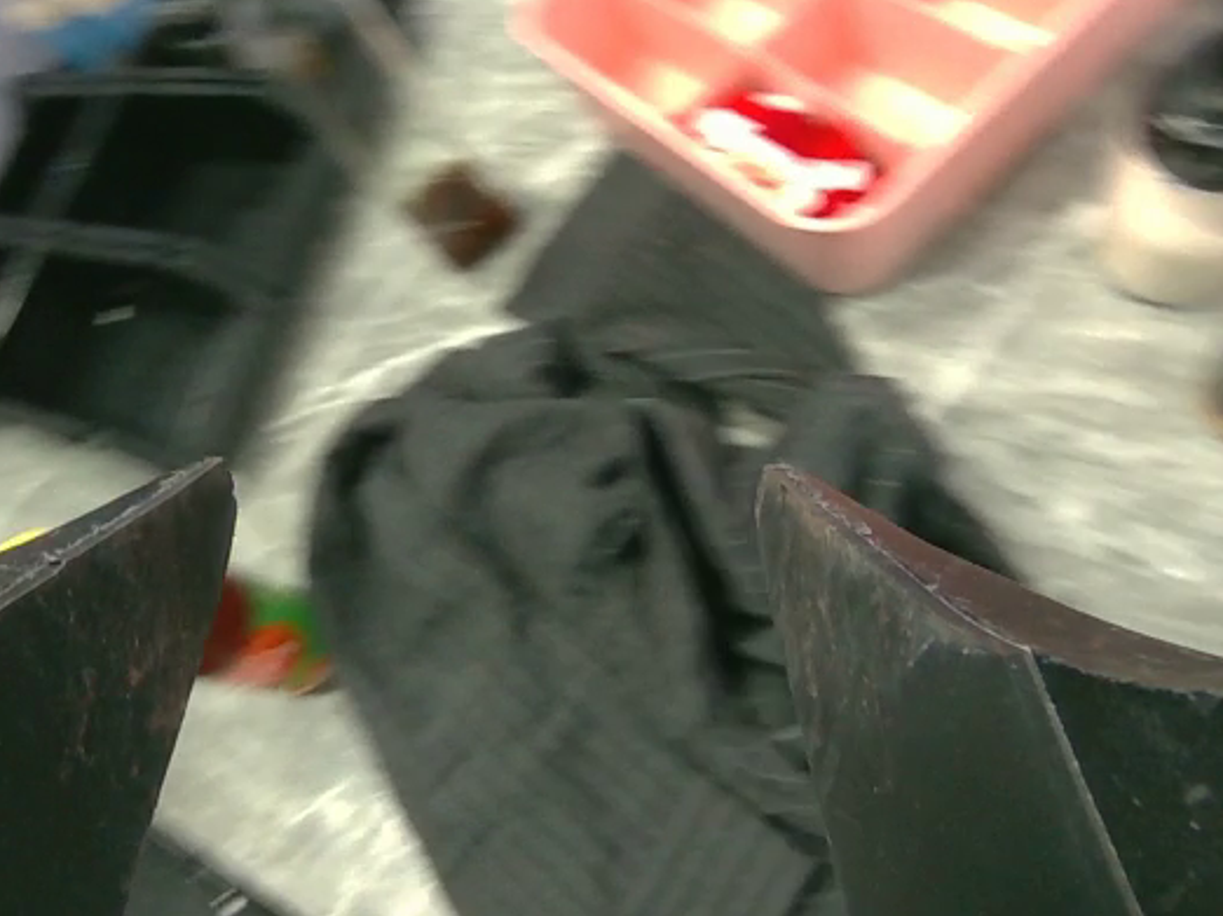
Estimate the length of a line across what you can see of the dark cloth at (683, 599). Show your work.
Real span ≈ 26.5 cm
Edges: (422, 837), (901, 402)
Span in pixels = √((901 - 422)² + (837 - 402)²) = 647 px
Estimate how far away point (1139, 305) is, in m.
0.40
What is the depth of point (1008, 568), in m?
0.36
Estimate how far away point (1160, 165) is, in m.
0.33
